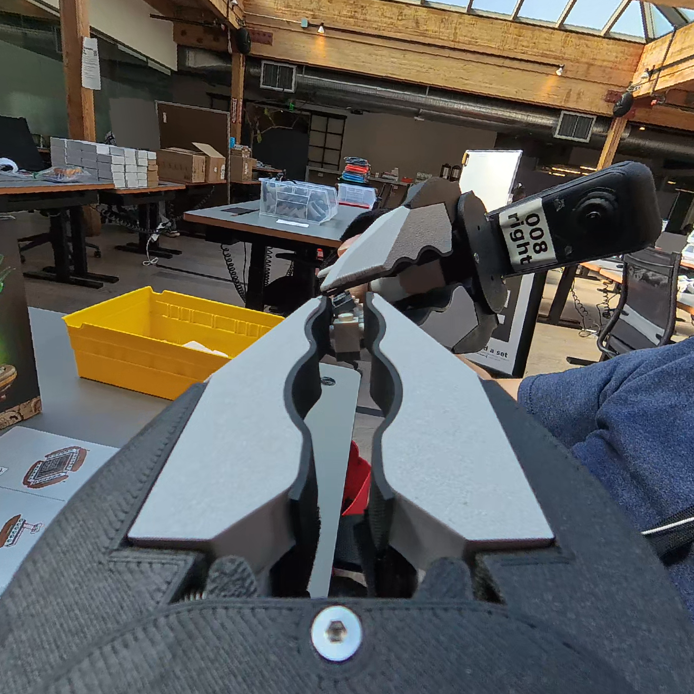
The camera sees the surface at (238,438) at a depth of 3.2in.
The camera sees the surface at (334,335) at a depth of 5.5in.
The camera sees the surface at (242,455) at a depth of 3.1in.
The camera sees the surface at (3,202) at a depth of 85.2in.
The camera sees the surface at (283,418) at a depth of 3.4in.
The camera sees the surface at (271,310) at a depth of 83.9in.
